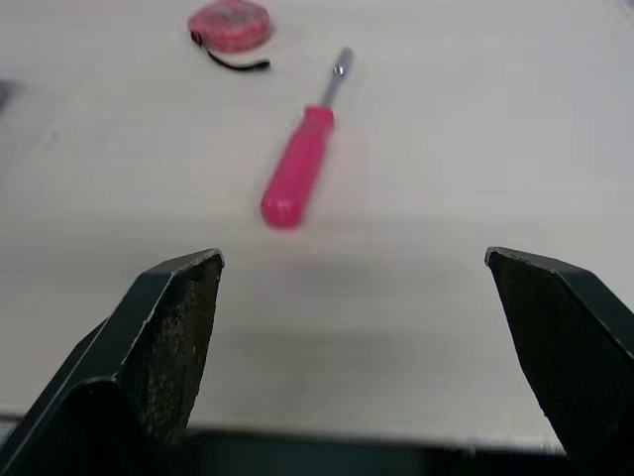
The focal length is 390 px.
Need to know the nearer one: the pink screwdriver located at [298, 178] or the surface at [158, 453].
Closer: the surface at [158, 453]
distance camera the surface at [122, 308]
I'd say 6.4 cm.
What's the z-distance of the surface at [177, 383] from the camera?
7.0 cm, roughly.
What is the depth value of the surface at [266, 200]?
The camera is 19.7 cm from the surface at [266, 200].
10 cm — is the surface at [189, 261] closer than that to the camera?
yes
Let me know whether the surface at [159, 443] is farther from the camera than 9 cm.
no
